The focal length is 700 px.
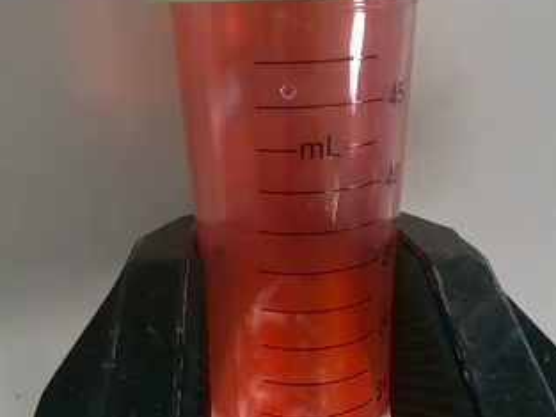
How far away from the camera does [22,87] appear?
90 millimetres

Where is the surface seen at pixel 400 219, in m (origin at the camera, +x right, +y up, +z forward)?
(0.015, -0.001, 0.092)

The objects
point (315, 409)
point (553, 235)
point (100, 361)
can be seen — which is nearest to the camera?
point (100, 361)

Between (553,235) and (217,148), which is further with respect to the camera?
(553,235)

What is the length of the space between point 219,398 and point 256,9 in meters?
0.05

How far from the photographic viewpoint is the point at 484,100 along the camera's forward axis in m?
0.10

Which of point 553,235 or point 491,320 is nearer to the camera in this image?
point 491,320

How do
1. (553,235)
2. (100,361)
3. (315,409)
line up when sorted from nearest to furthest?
(100,361)
(315,409)
(553,235)

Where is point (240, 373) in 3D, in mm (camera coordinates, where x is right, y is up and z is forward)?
(-5, -21, 89)

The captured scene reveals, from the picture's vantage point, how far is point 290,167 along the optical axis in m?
0.07

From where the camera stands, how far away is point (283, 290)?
81mm

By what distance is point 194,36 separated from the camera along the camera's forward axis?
75 millimetres

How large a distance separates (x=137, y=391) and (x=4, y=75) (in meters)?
0.05

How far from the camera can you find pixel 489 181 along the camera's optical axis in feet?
0.34

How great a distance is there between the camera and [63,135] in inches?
3.68

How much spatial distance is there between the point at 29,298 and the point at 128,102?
33mm

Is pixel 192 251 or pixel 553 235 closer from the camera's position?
pixel 192 251

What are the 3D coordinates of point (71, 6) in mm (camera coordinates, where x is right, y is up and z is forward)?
(-26, 26, 87)

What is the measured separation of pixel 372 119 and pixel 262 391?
3.7 centimetres

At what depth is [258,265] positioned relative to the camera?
0.08 meters

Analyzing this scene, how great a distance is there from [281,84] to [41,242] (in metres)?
0.05

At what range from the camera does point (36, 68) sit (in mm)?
90
